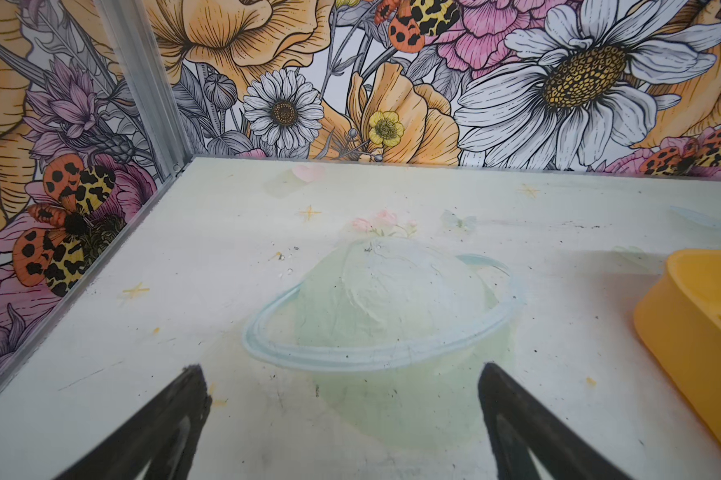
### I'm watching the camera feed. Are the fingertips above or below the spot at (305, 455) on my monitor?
above

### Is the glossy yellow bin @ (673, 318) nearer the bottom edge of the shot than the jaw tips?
no

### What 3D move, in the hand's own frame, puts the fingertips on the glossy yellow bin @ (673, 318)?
right 10.2 in; down 2.8 in; forward 3.9 in

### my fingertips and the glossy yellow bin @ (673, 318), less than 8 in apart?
no

